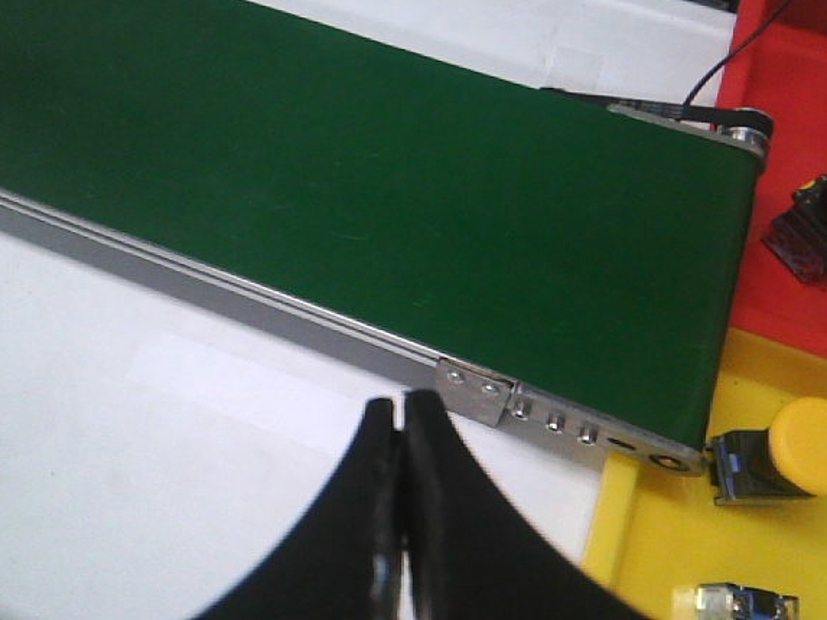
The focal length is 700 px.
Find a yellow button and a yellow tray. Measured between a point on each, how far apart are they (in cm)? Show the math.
Yellow button: pixel (816, 436), depth ≈ 27.3 cm
Yellow tray: pixel (663, 539), depth ≈ 32.9 cm
Offset across the image ≈ 7.3 cm
Depth offset = 32.9 − 27.3 = 5.6 cm
Straight-line distance = √(offset across the image² + depth offset²) = √(7.3² + 5.6²) = 9.2 cm
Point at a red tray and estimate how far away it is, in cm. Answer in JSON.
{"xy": [800, 72], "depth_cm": 44.4}
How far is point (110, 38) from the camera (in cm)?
37.6
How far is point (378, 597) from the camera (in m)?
0.064
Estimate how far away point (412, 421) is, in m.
0.102
